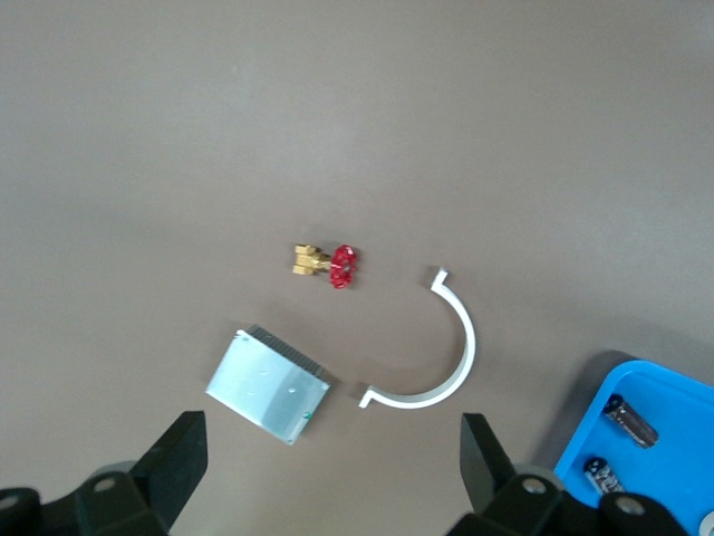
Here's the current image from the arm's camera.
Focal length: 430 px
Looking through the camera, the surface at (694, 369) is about 50.5 centimeters away.
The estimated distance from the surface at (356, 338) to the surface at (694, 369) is 40.2 centimeters.
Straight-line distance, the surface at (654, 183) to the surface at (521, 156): 14.9 centimeters.
